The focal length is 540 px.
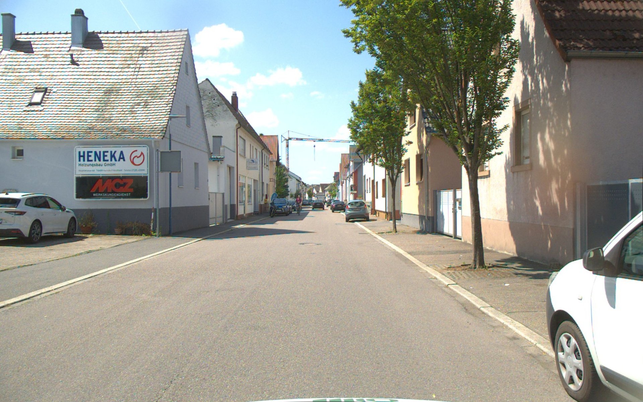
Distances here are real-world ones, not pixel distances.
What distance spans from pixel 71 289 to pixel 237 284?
9.74 ft

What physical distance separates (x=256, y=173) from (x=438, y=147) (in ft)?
105

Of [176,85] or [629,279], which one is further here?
[176,85]

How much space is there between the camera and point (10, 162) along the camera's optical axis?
74.7 feet

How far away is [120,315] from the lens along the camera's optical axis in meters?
7.32

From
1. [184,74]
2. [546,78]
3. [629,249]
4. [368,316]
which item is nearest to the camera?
[629,249]

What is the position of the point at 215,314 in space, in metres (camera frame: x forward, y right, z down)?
(7.17, -1.47, 1.47)

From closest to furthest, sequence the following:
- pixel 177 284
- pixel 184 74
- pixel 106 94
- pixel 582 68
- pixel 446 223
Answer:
1. pixel 177 284
2. pixel 582 68
3. pixel 446 223
4. pixel 106 94
5. pixel 184 74

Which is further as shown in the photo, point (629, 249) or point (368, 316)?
point (368, 316)

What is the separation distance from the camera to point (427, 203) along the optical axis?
2384 cm

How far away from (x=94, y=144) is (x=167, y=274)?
44.2ft

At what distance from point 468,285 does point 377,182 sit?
36.5m

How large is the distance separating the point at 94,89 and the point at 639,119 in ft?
71.9

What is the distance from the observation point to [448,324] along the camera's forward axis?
22.4ft

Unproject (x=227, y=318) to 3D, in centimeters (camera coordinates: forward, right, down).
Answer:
(704, -129, 149)

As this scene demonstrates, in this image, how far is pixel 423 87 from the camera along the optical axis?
12.1 metres

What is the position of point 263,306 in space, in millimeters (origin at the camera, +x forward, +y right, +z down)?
(7740, -913, 1475)

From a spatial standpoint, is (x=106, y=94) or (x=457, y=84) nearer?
(x=457, y=84)

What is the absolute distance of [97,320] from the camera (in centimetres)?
711

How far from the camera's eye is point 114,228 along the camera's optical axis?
22.5m

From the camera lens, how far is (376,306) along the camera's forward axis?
7812 millimetres

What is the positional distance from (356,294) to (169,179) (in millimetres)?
16543

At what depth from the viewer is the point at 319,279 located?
10324 millimetres
